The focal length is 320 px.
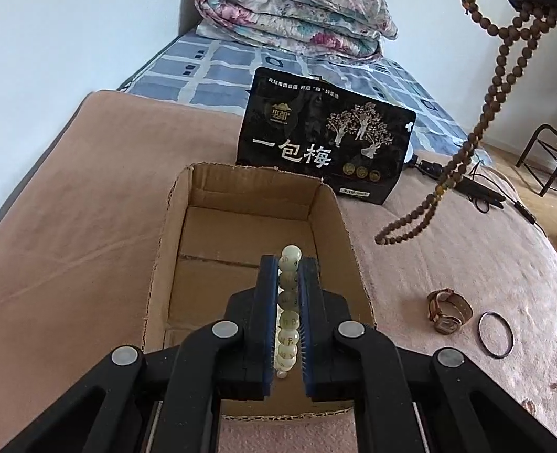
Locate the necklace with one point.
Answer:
(489, 98)

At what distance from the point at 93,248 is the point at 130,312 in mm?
88

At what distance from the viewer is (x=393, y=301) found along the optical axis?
0.353 meters

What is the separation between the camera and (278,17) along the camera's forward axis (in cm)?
95.5

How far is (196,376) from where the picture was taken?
2.59 inches

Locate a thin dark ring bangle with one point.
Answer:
(495,334)

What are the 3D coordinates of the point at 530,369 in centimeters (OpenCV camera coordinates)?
(33.0, 20.7, 30.4)

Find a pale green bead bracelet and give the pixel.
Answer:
(288,314)

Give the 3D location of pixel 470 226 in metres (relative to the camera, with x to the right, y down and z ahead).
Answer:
(0.339, 0.009, 0.503)

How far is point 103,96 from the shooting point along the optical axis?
18.91 inches

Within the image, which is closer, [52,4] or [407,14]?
[52,4]

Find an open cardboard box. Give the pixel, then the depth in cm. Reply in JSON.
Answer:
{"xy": [174, 241], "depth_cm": 31.5}

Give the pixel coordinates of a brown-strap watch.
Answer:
(448, 310)

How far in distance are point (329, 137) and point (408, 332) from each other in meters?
0.273

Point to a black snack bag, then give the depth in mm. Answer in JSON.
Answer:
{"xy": [322, 145], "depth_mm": 435}

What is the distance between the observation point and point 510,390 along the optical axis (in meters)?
0.280

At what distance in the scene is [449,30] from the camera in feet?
4.471

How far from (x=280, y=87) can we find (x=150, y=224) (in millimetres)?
239

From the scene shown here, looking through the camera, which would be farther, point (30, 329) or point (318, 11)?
point (318, 11)

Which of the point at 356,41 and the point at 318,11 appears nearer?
the point at 318,11

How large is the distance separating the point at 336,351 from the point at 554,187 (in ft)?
8.219

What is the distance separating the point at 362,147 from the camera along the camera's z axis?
0.437 metres

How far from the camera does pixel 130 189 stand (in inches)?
14.92
